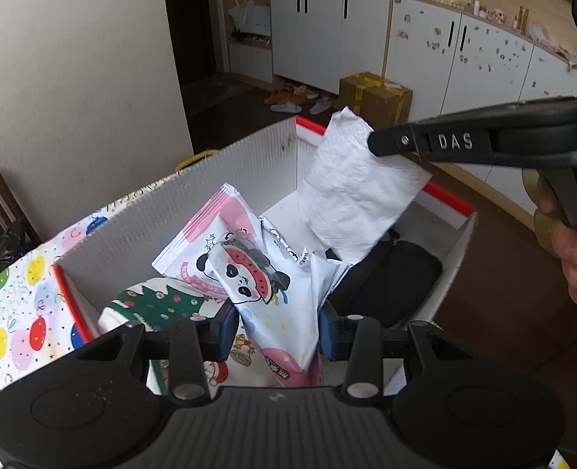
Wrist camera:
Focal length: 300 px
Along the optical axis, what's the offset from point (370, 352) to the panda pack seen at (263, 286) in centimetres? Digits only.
7
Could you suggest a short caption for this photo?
A black gripper reaches for a cartoon panda package in an open box.
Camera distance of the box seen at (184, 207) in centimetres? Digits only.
26
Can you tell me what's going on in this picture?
A black gripper is reaching toward a white box with red edges that holds a few packages, including one with a cartoon panda on it, while another black arm extends in from the right.
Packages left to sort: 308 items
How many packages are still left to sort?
There are 308 items left to sort.
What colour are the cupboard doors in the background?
White
